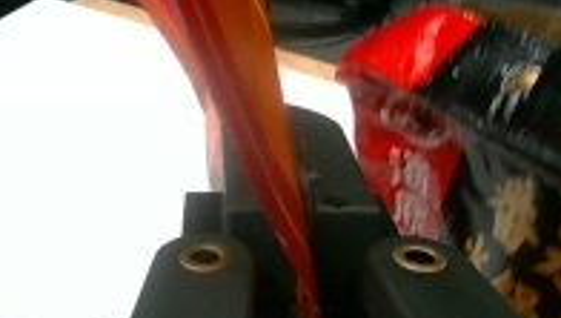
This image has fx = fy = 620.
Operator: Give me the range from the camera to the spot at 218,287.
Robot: around 6.6 cm
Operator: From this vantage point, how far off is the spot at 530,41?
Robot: around 18.7 cm
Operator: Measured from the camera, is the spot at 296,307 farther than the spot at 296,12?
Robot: no
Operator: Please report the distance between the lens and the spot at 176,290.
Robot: around 6.5 cm
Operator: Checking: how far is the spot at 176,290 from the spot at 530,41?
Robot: around 15.5 cm
